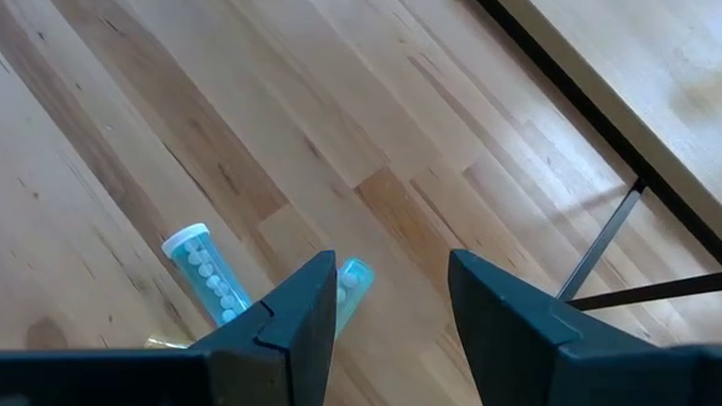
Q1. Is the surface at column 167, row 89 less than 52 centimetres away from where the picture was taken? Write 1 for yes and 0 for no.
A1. 1

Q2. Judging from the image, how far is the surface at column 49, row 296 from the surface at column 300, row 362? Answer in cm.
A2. Approximately 21.6 centimetres

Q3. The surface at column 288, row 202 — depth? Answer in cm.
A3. Approximately 27.7 centimetres

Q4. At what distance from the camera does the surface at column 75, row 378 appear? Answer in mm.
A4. Approximately 35 millimetres

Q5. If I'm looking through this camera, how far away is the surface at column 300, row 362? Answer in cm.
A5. Approximately 6.5 centimetres

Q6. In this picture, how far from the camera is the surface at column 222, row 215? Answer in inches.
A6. Approximately 10.2 inches

